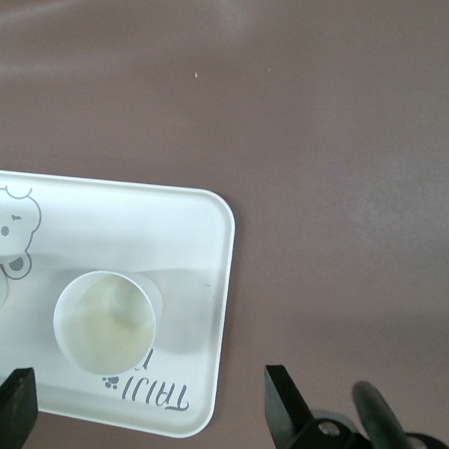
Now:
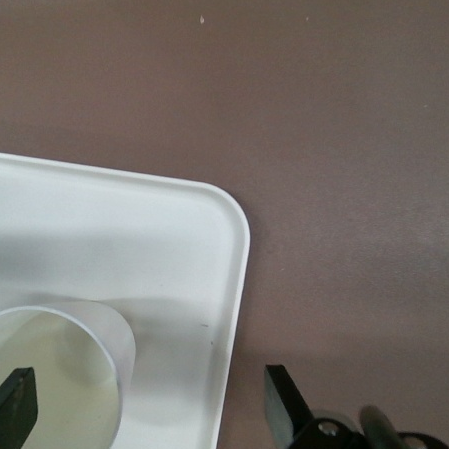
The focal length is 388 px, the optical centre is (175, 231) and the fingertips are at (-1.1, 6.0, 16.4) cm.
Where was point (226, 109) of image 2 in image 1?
[216, 137]
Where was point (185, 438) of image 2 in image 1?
[197, 362]
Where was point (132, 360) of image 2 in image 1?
[160, 311]
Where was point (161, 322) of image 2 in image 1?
[179, 284]
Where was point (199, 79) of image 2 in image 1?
[196, 117]
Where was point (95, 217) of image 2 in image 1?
[130, 216]
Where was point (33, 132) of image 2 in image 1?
[84, 160]
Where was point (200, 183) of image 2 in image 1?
[200, 189]
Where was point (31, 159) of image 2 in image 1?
[84, 179]
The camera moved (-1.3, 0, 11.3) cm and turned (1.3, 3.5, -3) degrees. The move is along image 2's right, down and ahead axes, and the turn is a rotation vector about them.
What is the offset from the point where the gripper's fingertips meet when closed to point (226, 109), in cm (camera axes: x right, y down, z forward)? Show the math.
In image 1: (216, 137)
Lens distortion: small
Corrected for the turn = (216, 137) rotated by (-1.3, -3.5, 3) degrees = (197, 148)
Shift in y = 148 − 109 = 39 px
Pixels from centre = 148 − 231 = -83 px
Depth = (focal length × move down − pixels from centre × move ahead) ÷ shift = (388 × 0 − (-83) × 11.3) ÷ 39 = (0 − (-937.9)) ÷ 39 = 937.9 ÷ 39 = 24.0 cm
Right of the camera = (x − centre x) × depth ÷ focal length = (226 − 175) × 24.0 ÷ 388 = 3.2 cm
Down from the camera = (y − centre y) × depth ÷ focal length = (109 − 231) × 24.0 ÷ 388 = -7.5 cm
From the fingertips = (right, down, depth) − fingertips = (3.2, -7.5, 24.0) − (-1.1, 6.0, 16.4) = (4.3, -13.5, 7.6) cm
Between the fingers? no
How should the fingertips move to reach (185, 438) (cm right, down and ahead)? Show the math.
In image 1: (197, 362)
Lens distortion: small
Corrected for the turn = (197, 362) rotated by (-1.3, -3.5, 3) degrees = (166, 372)
Shift in y = 372 − 438 = -66 px
Pixels from centre = 372 − 231 = 141 px
Depth = (focal length × move down − pixels from centre × move ahead) ÷ shift = (388 × 0 − 141 × 11.3) ÷ (-66) = (0 − 1593.3) ÷ (-66) = -1593.3 ÷ (-66) = 24.1 cm
Right of the camera = (x − centre x) × depth ÷ focal length = (185 − 175) × 24.1 ÷ 388 = 0.6 cm
Down from the camera = (y − centre y) × depth ÷ focal length = (438 − 231) × 24.1 ÷ 388 = 12.9 cm
From the fingertips = (right, down, depth) − fingertips = (0.6, 12.9, 24.1) − (-1.1, 6.0, 16.4) = (1.7, 6.9, 7.7) cm
Between the fingers? no
